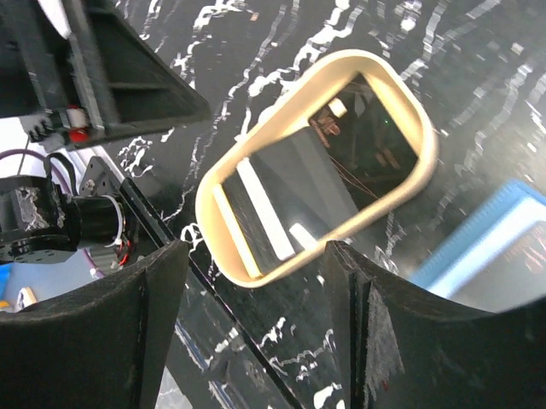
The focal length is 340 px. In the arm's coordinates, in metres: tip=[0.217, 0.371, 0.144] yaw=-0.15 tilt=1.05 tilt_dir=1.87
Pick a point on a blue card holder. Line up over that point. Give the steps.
Blue card holder: at (516, 208)
Spot straight below the gripper: (349, 233)
Offset right in the picture: about 0.097 m
Offset up in the picture: about 0.018 m
Picture right, in the arm's axes = (cos(yaw), sin(yaw)) = (cos(-0.15), sin(-0.15)) = (0.989, -0.149)
Picture up, in the arm's axes = (-sin(yaw), cos(yaw)) = (0.149, 0.989)
Move = offset right * picture right + offset up * picture up = 0.097 * (0.989, -0.149) + 0.018 * (0.149, 0.989) = (0.099, 0.003) m
Target = tip + move = (0.217, 0.371) + (0.099, 0.003) = (0.316, 0.374) m
Length of the move = sqrt(0.099^2 + 0.003^2) = 0.099 m
Lined up already (within 0.02 m)? 0.099 >= 0.02, so no
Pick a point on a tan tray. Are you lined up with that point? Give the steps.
Tan tray: at (321, 83)
Spot straight below the gripper: (349, 233)
Offset right in the picture: about -0.015 m
Offset up in the picture: about 0.106 m
Picture right, in the arm's axes = (cos(yaw), sin(yaw)) = (cos(-0.15), sin(-0.15)) = (0.989, -0.149)
Picture up, in the arm's axes = (-sin(yaw), cos(yaw)) = (0.149, 0.989)
Move = offset right * picture right + offset up * picture up = -0.015 * (0.989, -0.149) + 0.106 * (0.149, 0.989) = (0.001, 0.107) m
Target = tip + move = (0.217, 0.371) + (0.001, 0.107) = (0.218, 0.478) m
Length of the move = sqrt(0.001^2 + 0.107^2) = 0.107 m
Lined up (within 0.02 m)? 0.107 >= 0.02, so no
